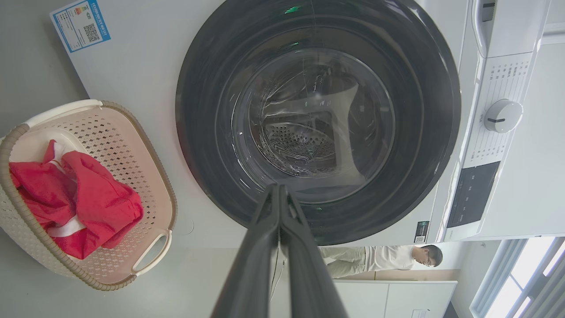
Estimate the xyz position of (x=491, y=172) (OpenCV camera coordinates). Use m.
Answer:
(0.370, 0.031, 0.369)

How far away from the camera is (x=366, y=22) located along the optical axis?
0.291 metres

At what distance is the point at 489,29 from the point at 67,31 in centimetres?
67.5

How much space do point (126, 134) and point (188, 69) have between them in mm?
181

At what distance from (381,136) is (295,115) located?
0.160m

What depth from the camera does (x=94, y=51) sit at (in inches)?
14.31

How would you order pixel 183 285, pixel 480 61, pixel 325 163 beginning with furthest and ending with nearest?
pixel 183 285
pixel 325 163
pixel 480 61

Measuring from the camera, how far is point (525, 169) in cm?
36.3

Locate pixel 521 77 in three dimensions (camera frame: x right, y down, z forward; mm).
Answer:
(359, -117, 305)

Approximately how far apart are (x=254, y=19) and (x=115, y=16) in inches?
9.42

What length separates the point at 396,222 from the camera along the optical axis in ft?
1.352

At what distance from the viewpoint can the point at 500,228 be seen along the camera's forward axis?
1.369 ft

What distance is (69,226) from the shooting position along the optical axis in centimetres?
29.2

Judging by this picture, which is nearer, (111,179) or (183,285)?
(111,179)

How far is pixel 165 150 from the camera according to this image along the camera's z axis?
1.411 feet

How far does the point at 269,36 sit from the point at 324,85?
121mm

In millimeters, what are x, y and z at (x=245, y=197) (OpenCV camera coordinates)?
(-73, 82, 419)

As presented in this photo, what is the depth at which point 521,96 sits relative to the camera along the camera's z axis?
315 mm

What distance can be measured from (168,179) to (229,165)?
0.502ft

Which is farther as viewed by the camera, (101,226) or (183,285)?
(183,285)

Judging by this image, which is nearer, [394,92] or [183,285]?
[394,92]

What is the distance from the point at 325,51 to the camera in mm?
338

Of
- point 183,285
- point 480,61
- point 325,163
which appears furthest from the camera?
point 183,285
